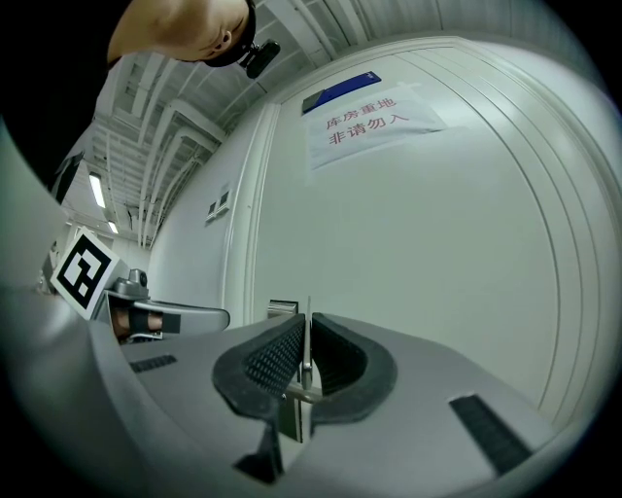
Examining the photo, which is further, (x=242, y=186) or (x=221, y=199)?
(x=221, y=199)

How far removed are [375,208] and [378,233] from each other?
0.044 metres

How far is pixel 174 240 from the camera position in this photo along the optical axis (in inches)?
38.63

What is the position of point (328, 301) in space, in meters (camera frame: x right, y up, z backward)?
(0.027, -0.091, -0.227)

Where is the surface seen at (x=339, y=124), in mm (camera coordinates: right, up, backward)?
(73, 313, -314)

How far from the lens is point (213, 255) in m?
0.465

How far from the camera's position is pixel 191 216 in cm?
79.0

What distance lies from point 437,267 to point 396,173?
165 mm

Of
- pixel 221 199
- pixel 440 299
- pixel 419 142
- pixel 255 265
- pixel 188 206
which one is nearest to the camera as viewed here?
pixel 440 299

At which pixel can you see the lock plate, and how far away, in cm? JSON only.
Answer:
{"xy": [283, 307], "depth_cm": 25.9}

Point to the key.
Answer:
(307,350)

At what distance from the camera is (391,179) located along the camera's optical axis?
219mm

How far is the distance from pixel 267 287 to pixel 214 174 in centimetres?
84.9

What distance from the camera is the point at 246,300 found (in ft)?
1.053

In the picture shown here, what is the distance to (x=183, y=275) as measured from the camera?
25.27 inches

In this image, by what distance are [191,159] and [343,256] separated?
154.7 cm

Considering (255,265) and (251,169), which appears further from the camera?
(251,169)

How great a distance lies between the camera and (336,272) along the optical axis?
0.232 metres

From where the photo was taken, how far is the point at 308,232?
0.281 m
